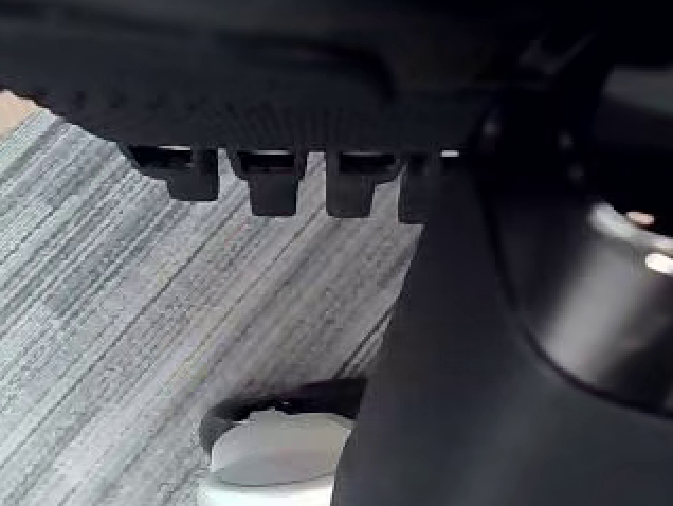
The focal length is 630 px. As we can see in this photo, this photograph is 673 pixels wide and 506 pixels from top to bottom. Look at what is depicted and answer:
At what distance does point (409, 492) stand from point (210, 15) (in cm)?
5.1

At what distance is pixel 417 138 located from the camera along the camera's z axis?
6.7 cm

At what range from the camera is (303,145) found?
76mm

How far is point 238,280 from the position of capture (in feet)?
1.941

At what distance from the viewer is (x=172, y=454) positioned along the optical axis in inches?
21.79

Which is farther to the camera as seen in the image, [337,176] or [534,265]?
[337,176]

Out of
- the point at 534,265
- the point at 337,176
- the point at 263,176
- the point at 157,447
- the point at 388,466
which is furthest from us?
the point at 157,447

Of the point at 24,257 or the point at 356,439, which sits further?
the point at 24,257

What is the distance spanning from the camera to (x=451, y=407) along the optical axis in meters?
0.060

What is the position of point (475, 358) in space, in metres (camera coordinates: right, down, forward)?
(0.012, 0.009, 0.056)

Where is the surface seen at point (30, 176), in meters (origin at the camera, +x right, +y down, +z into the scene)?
(-0.289, -0.071, 0.593)

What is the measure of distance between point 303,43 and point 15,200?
614 millimetres

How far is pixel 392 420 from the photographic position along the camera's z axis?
72 millimetres

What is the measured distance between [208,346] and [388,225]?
20.6 cm

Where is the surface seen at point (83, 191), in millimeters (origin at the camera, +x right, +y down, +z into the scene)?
(-239, -58, 595)

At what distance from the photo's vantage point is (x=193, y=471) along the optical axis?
552mm

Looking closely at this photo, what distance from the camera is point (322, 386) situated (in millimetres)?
579

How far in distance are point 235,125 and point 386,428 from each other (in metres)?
0.039

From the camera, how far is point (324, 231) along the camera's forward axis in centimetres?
61.0

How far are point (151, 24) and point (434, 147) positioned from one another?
0.106ft

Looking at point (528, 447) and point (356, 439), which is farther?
point (356, 439)

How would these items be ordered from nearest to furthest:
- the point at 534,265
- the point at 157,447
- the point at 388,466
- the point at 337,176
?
the point at 534,265
the point at 388,466
the point at 337,176
the point at 157,447
